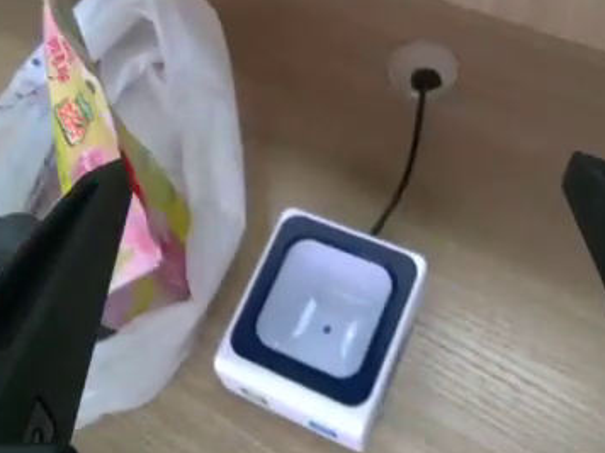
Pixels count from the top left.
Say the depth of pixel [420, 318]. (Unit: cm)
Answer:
~37.7 centimetres
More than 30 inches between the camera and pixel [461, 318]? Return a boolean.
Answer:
false
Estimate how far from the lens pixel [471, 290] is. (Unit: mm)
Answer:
~382 millimetres
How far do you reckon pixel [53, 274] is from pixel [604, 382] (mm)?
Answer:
~355 millimetres
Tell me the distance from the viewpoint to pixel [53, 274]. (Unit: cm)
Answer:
~9.3 centimetres
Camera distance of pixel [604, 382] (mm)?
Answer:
~349 millimetres
